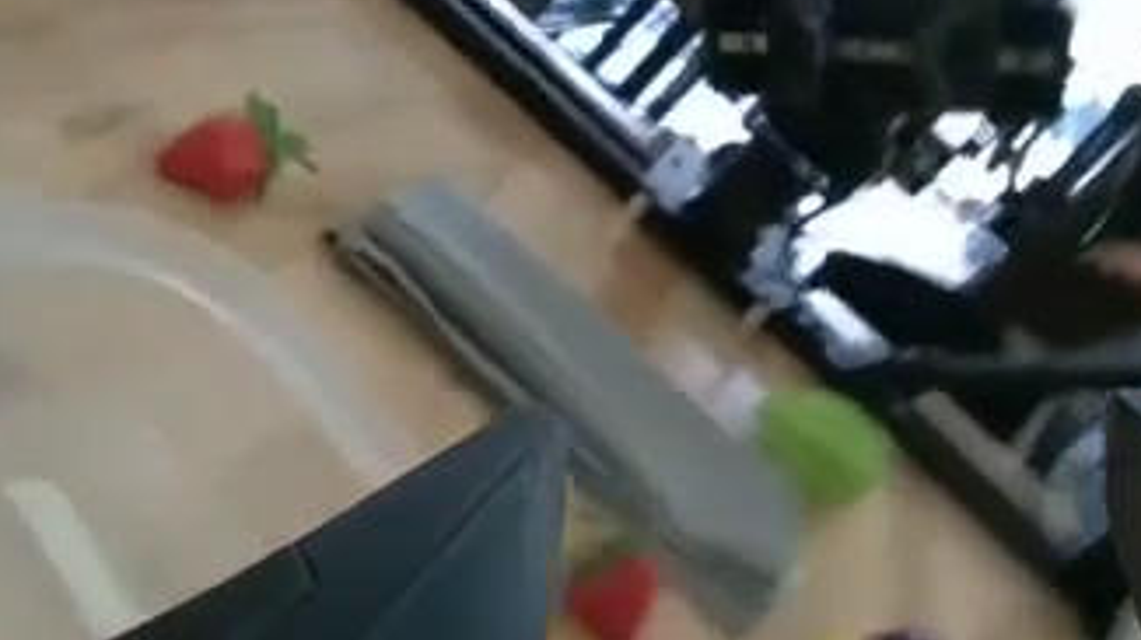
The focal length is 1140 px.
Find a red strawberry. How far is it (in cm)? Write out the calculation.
Pixel: (218, 162)
Endpoints: (176, 184), (286, 129)
Apparent size = sqrt((286 - 176)^2 + (184 - 129)^2) = 123 px
Physical size: about 4.3 cm
Distance from the camera = focal length * physical size / apparent size = 1140 * 4.3 / 123 = 39.9 cm
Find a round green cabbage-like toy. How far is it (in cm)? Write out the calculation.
Pixel: (827, 442)
Endpoints: (775, 395), (869, 489)
Apparent size = sqrt((869 - 775)^2 + (489 - 395)^2) = 133 px
Physical size: about 7.2 cm
Distance from the camera = focal length * physical size / apparent size = 1140 * 7.2 / 133 = 61.7 cm
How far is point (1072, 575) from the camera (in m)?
0.811
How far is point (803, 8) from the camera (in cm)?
57.1
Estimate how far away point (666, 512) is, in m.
0.470
